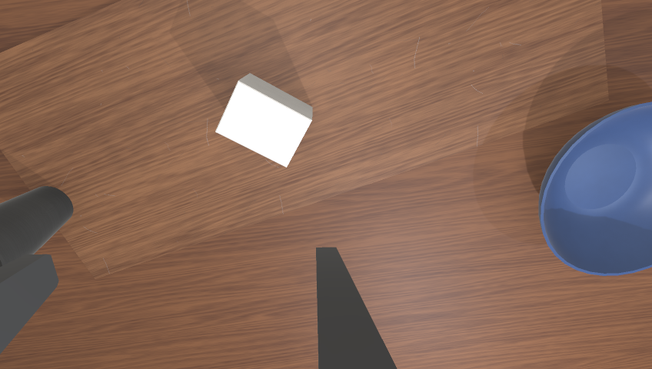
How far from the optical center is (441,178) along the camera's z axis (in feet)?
1.372

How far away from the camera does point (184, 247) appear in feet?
1.442

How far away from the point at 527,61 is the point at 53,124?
0.478 meters

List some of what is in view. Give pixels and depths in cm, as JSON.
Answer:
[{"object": "cup", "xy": [31, 221], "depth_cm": 35.2}, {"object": "box", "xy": [265, 119], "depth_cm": 32.3}, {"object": "bowl", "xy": [602, 195], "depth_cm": 42.4}]

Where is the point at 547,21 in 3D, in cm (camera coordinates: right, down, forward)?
(21.0, -15.5, 35.8)

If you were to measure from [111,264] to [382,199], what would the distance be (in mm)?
327

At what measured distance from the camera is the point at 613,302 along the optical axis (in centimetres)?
49.1

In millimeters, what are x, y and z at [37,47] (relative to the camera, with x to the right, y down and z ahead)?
(-271, -129, 354)

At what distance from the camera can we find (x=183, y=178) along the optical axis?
16.04 inches

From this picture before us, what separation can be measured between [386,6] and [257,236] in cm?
27.8

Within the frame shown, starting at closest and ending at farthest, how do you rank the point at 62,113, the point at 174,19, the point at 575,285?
the point at 174,19 → the point at 62,113 → the point at 575,285

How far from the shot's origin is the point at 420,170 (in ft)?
1.358

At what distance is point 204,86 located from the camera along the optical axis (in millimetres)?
372

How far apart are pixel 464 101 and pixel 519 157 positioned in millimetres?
94

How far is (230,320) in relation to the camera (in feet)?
1.591

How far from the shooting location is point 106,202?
0.415m

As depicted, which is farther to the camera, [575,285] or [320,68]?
[575,285]

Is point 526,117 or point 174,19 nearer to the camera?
point 174,19
